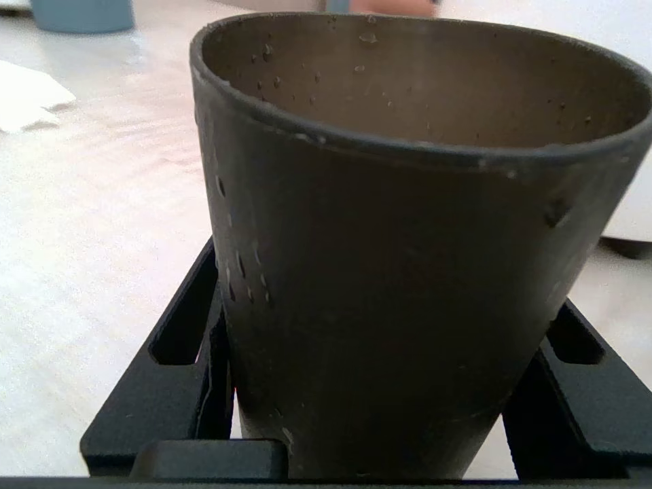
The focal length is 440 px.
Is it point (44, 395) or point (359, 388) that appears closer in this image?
point (359, 388)

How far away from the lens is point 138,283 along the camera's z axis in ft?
0.65

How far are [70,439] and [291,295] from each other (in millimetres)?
125

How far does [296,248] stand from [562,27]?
22.4cm

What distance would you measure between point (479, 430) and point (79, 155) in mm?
302

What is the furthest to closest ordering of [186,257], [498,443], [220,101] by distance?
[186,257], [498,443], [220,101]

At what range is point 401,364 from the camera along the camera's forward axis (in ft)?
0.19

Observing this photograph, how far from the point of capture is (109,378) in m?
0.16

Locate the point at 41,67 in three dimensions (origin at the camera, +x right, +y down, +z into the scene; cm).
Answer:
(-28.4, -17.6, 43.2)

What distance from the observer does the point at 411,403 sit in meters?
0.06

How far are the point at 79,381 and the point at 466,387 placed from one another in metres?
0.14

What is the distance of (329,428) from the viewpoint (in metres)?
0.07

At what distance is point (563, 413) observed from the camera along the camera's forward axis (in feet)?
0.22

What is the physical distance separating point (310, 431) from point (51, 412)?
0.12 m

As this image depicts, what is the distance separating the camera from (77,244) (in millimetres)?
215

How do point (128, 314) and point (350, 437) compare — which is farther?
point (128, 314)

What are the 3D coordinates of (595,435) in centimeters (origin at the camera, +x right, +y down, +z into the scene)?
(3.9, 2.7, 6.3)

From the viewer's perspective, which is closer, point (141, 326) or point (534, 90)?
point (534, 90)

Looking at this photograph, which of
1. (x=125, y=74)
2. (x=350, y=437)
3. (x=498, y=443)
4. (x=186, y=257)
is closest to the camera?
(x=350, y=437)

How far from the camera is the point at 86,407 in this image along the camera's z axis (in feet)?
0.48

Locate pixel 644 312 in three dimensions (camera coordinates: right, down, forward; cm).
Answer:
(15.2, 3.2, 21.1)

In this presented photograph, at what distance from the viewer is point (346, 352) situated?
5.9cm

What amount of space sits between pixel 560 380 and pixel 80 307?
7.06 inches
